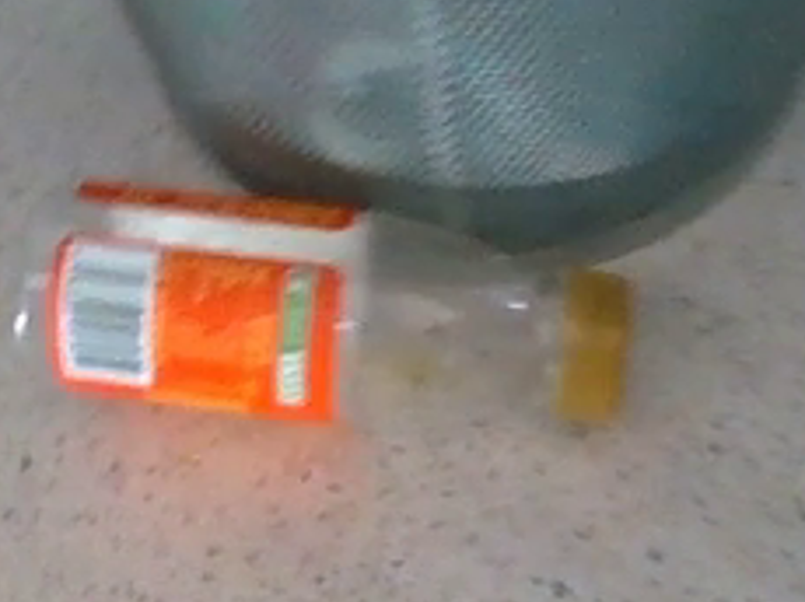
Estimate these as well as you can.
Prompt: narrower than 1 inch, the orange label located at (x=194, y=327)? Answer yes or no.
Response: No.

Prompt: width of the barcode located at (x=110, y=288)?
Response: Measured across, the barcode located at (x=110, y=288) comes to 0.9 inches.

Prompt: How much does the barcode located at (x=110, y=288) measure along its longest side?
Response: The overall length of the barcode located at (x=110, y=288) works out to 1.4 inches.

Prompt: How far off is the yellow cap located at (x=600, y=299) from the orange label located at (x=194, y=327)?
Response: The distance separating the orange label located at (x=194, y=327) and the yellow cap located at (x=600, y=299) is roughly 4.1 inches.

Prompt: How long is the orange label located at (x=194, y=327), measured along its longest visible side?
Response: The estimate for the length of the orange label located at (x=194, y=327) is 2.9 inches.

